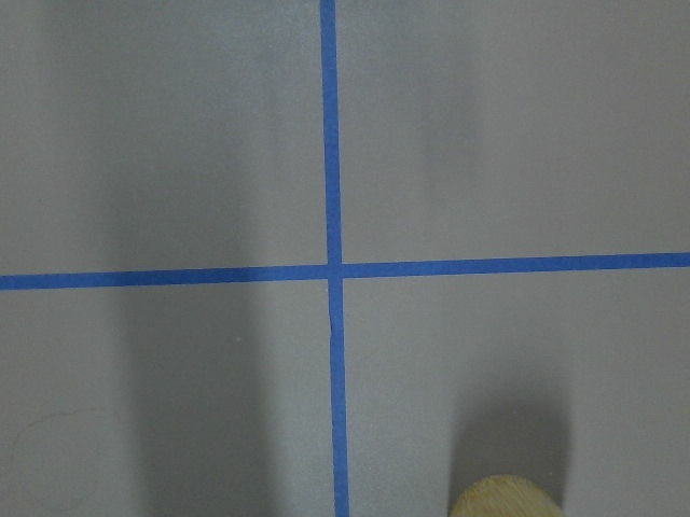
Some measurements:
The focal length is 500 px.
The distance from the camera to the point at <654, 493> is 14.0 in.
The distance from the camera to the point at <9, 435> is 13.4 in.
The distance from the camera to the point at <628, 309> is 13.6 in.
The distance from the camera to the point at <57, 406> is 13.4 in.
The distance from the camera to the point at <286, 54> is 12.9 in.
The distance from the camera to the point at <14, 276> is 13.1 in.
